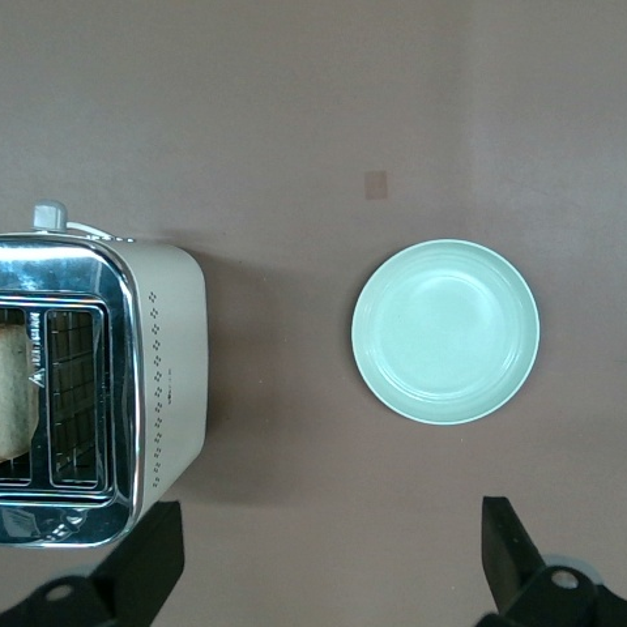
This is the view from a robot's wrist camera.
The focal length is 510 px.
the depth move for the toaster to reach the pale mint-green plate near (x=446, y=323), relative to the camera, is farther
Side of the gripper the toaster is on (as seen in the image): left
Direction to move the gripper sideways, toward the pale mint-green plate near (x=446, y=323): right.
